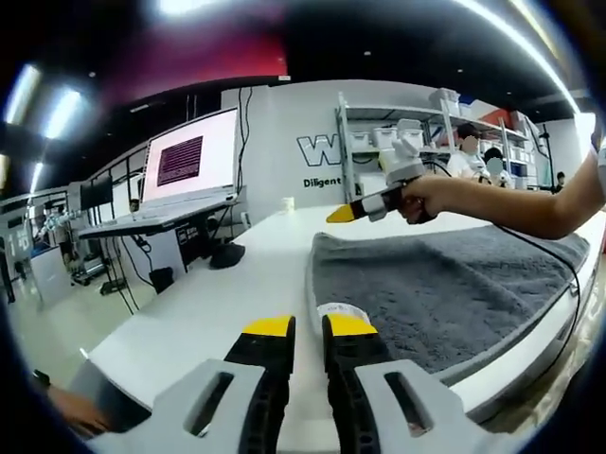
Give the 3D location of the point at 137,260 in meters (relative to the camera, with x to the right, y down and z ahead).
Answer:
(-1.992, 0.405, 1.732)

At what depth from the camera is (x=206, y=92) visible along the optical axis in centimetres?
39.7

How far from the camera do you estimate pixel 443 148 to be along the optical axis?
2108mm

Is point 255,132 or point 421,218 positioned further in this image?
point 255,132

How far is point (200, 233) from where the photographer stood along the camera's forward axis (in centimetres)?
54.5

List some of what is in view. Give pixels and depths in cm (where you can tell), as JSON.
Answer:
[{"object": "grey towel", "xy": [445, 293], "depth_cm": 18.0}, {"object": "white table", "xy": [218, 303], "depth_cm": 23.7}, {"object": "white label", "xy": [339, 310]}, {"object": "open laptop", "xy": [189, 161], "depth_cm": 44.4}, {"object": "white cup", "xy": [288, 202], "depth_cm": 100.8}, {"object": "black mouse", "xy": [227, 253], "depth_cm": 38.4}]

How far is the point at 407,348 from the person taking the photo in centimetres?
12.3

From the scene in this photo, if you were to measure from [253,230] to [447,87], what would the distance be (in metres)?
4.00

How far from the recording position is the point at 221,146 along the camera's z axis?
1.438 feet

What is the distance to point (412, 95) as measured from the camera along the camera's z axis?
2492 mm

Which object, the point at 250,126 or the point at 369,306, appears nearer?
the point at 369,306

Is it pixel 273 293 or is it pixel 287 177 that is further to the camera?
pixel 287 177

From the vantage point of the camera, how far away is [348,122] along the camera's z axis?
8.525 feet

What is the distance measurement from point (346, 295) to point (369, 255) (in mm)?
132

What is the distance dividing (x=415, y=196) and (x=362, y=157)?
2.71m

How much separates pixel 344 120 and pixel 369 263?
2.21 meters

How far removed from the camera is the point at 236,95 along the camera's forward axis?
2.39 meters

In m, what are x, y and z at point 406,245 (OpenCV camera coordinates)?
(0.192, 0.037, 0.356)
